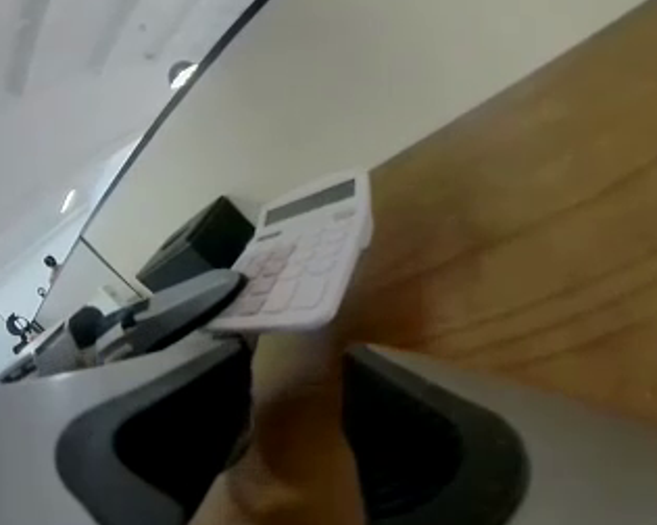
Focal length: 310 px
### Give the depth of pixel (x=84, y=265) relative to the camera.
Its depth is about 82.9 centimeters.

### Is pixel (x=274, y=176) nearer to the camera than pixel (x=372, y=69), or the other way round?
Pixel (x=372, y=69), I think.

### What depth does the camera see pixel (x=541, y=223) at?
Estimated at 17.8 centimeters.

